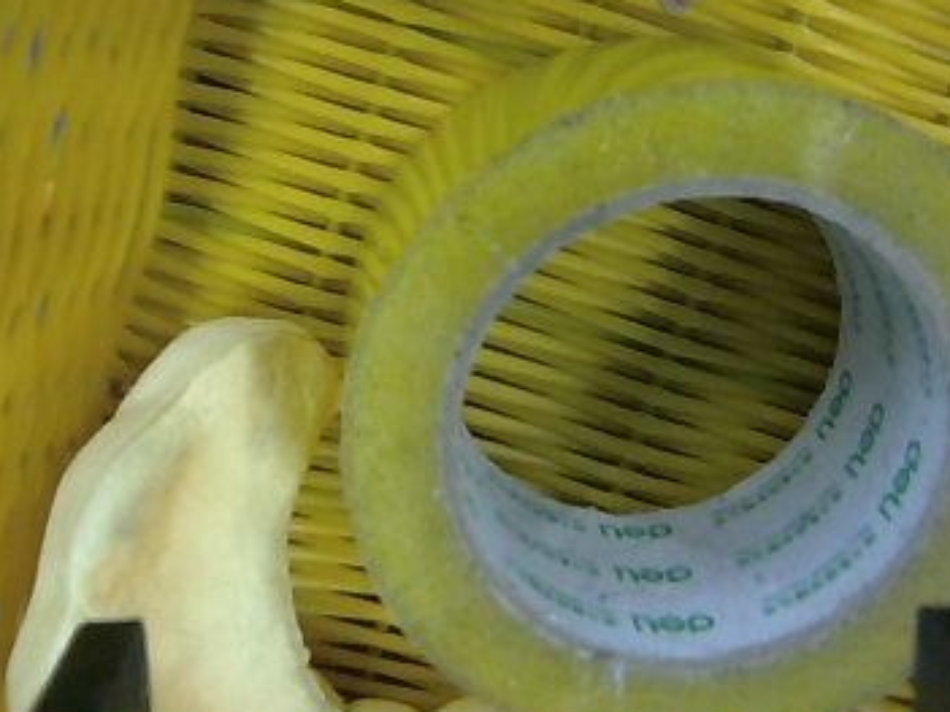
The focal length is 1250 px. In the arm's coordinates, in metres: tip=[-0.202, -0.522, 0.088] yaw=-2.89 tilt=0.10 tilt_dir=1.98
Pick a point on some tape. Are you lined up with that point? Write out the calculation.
Tape: at (740, 618)
Going straight down, the gripper lands at: (497, 467)
Error right in the image ≈ 0.040 m
Error up in the image ≈ -0.024 m
Image right, in the arm's axes = (cos(yaw), sin(yaw)) = (cos(-2.89), sin(-2.89)) = (-0.969, -0.249)
Image up, in the arm's axes = (-sin(yaw), cos(yaw)) = (0.249, -0.969)
Move = error right × image right + error up × image up = 0.040 × (-0.969, -0.249) + (-0.024) × (0.249, -0.969) = (-0.045, 0.013) m
Target = tip + move = (-0.202, -0.522) + (-0.045, 0.013) = (-0.247, -0.509) m
Length of the move = √((-0.045)² + 0.013²) = 0.047 m
Lined up (within 0.02 m)? 0.047 ≥ 0.02, so no
